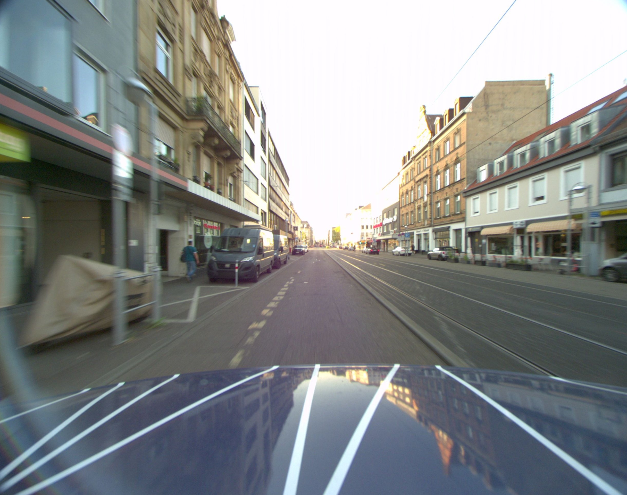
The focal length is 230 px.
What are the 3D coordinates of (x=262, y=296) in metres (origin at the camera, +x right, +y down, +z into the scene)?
(-1.85, 1.65, 7.89)

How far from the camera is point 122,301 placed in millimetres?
3913

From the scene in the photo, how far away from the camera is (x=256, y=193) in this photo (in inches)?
1006

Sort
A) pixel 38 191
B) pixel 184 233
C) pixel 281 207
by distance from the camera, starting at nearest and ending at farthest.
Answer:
pixel 38 191, pixel 184 233, pixel 281 207

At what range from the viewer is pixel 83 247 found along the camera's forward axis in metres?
8.31

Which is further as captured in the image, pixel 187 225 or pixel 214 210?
pixel 214 210

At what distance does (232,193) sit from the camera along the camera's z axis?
19.0 m

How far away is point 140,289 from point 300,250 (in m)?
34.8

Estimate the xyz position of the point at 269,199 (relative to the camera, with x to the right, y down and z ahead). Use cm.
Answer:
(-658, -645, 3186)

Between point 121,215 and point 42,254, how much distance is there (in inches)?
138

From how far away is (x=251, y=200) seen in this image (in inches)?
916

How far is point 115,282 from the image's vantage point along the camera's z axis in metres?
4.14

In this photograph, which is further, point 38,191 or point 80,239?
point 80,239

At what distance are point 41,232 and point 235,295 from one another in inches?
287

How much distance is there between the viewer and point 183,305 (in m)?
6.68

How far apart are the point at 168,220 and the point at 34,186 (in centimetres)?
525

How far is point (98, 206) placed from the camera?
310 inches

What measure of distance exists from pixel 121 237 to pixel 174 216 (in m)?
3.52

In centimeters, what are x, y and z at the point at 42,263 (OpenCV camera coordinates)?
(-976, 55, 836)

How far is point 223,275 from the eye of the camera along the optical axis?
9328 millimetres

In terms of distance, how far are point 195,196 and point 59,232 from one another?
4.61m

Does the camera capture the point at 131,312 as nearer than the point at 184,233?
Yes

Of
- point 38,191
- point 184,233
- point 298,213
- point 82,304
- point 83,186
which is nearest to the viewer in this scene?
point 82,304
